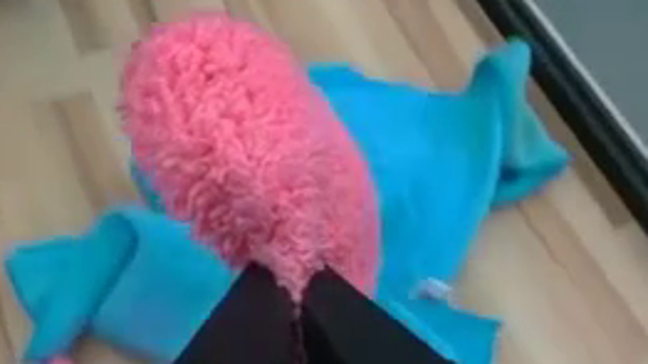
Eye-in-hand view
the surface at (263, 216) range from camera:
11.0 cm
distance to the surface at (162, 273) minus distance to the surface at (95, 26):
-15.3 cm
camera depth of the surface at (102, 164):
51.3 cm
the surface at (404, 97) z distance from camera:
55.3 cm
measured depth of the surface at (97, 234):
43.4 cm
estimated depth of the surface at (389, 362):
7.8 cm
